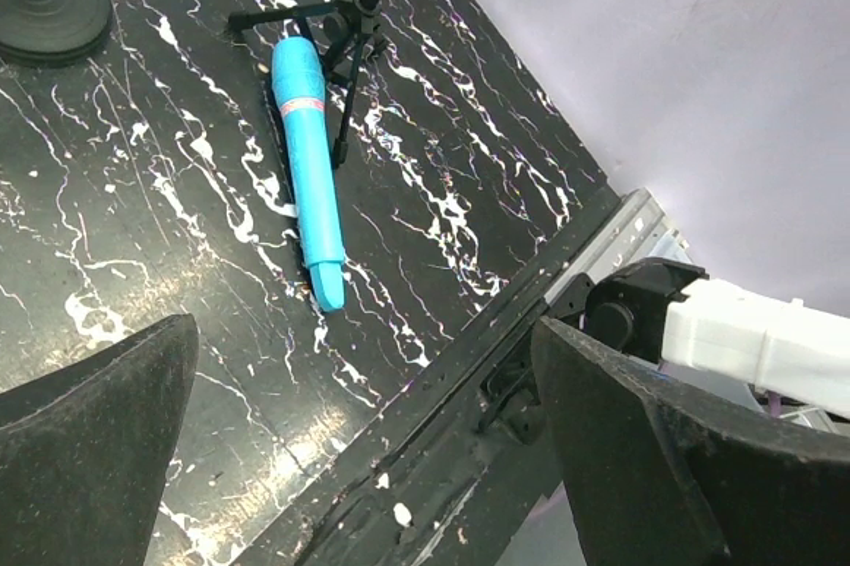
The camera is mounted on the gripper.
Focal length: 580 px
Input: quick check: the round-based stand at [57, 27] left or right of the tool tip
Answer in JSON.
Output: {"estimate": "left"}
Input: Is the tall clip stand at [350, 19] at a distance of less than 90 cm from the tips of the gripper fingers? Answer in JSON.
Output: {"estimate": true}
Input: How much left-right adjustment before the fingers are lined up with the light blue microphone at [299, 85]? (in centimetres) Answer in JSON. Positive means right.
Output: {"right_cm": -5.9}
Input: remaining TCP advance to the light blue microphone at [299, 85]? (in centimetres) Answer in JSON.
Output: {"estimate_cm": 33.5}
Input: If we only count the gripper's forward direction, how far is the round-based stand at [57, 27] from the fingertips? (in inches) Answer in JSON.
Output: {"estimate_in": 12.5}
